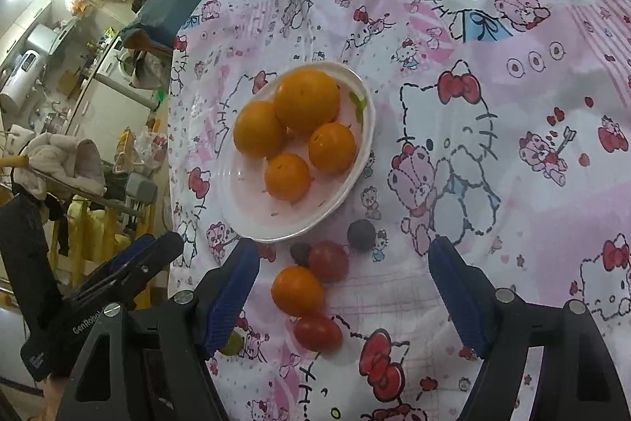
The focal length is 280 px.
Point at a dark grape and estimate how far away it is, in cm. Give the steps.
Position in the image: (361, 235)
Endpoints: (361, 218), (361, 253)
Apparent size = 253 - 218 = 35 px
Physical size ≈ 2.7 cm
Distance = focal length · physical size / apparent size = 280 · 2.7 / 35 = 21.6 cm
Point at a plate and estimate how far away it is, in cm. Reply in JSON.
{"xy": [248, 203], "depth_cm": 28.1}
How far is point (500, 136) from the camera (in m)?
0.175
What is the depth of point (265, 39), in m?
0.390
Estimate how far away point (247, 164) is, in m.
0.310
